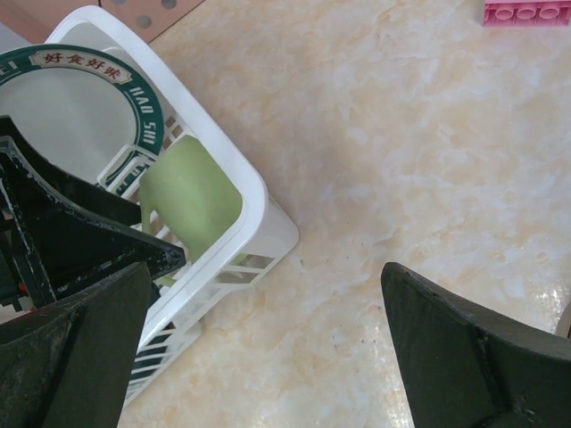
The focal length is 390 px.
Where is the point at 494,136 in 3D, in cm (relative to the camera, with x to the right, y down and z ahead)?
(17.6, -6.5, 32.7)

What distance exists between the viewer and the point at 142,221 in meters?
0.349

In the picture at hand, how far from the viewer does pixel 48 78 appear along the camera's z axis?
1.122 feet

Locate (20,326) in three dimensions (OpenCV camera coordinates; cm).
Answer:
(-5.9, 2.5, 8.3)

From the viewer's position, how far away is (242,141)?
433mm

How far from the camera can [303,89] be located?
0.414 metres

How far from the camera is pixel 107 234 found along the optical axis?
0.205m

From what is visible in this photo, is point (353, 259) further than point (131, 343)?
Yes

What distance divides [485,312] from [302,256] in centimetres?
28.1

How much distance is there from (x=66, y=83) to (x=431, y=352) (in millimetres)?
386

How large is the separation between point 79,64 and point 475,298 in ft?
1.302

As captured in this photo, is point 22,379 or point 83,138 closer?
point 22,379

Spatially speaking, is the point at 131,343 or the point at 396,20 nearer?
the point at 131,343

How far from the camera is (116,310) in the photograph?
0.113m

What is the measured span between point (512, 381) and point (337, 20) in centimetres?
41.9

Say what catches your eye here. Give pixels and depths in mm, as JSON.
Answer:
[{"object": "table", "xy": [433, 134], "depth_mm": 349}, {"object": "large plate", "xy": [53, 58], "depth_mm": 327}]

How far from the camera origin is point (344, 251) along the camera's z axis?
0.359 meters

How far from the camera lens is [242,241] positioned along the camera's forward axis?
236 mm
